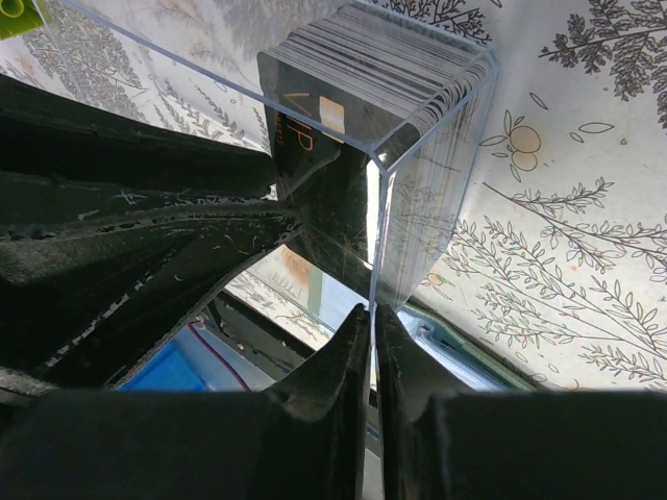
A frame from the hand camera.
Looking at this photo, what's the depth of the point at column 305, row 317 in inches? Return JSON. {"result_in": 14.2}
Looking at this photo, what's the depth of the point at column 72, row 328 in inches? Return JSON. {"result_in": 4.6}
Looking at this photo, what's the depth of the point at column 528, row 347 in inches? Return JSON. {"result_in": 8.0}
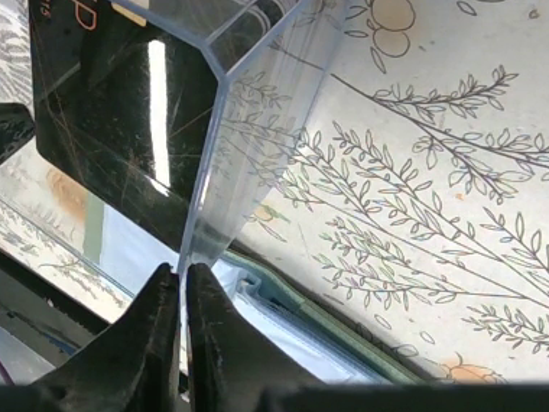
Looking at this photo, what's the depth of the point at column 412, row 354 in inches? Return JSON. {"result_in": 9.1}
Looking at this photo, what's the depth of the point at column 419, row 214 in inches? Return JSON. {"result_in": 7.2}
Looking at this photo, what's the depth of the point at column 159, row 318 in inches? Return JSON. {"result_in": 4.1}
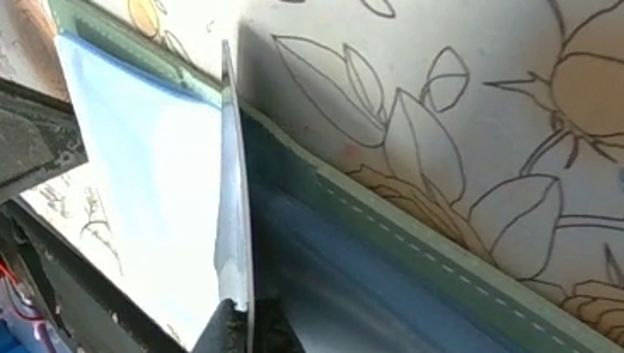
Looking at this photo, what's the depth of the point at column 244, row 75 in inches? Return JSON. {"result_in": 5.4}
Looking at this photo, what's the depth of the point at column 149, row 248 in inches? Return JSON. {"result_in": 7.9}
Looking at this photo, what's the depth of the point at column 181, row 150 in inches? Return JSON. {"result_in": 6.4}
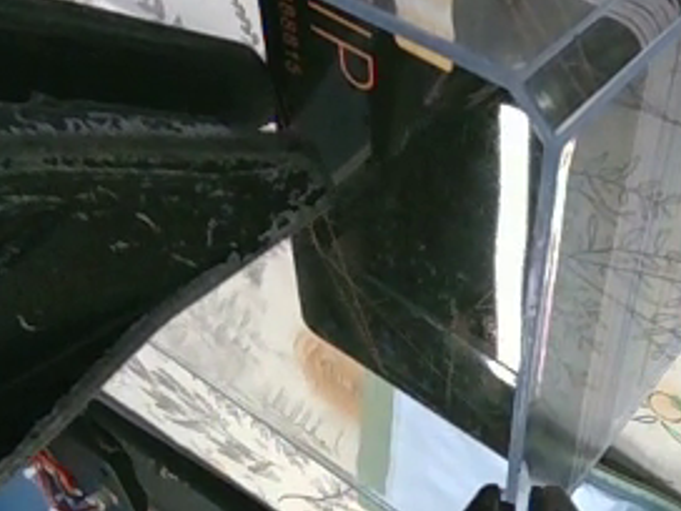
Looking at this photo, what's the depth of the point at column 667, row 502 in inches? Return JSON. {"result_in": 8.8}
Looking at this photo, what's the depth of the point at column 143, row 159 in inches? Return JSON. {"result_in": 4.9}
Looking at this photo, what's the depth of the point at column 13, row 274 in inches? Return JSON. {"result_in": 5.0}
